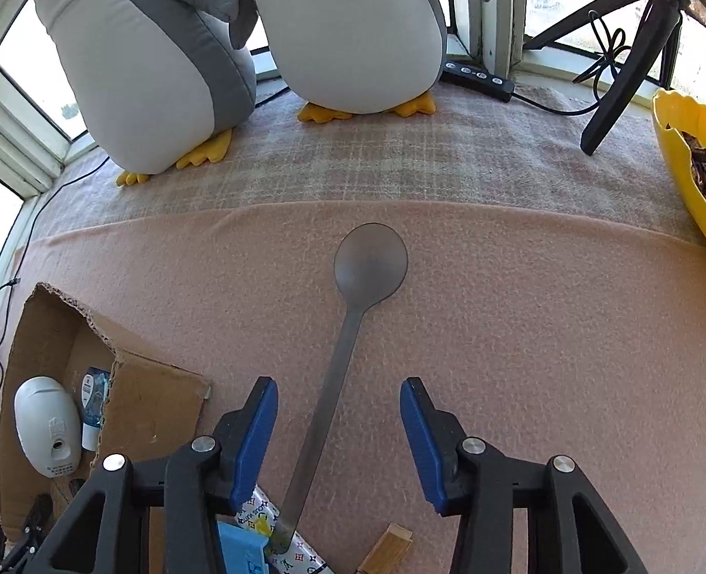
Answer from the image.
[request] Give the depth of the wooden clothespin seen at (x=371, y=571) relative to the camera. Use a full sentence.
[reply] The wooden clothespin seen at (x=371, y=571) lies at roughly 9.2 cm from the camera.
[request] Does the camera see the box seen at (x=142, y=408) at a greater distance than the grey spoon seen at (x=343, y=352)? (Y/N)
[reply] N.
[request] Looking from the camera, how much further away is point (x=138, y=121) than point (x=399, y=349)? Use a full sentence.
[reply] In this image, point (x=138, y=121) is behind point (x=399, y=349) by roughly 4.4 cm.
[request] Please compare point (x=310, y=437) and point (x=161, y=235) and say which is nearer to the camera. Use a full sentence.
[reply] When point (x=310, y=437) and point (x=161, y=235) are compared by distance to the camera, the closer is point (x=310, y=437).
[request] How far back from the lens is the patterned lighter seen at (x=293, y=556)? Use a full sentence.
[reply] The patterned lighter seen at (x=293, y=556) lies at roughly 10.1 cm from the camera.
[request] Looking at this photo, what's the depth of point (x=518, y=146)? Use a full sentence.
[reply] From the lens, point (x=518, y=146) is about 17.7 cm away.
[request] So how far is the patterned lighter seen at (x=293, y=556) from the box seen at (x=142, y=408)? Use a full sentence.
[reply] The straight-line distance between the patterned lighter seen at (x=293, y=556) and the box seen at (x=142, y=408) is 9.4 cm.
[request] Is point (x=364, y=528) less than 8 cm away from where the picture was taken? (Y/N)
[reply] N.
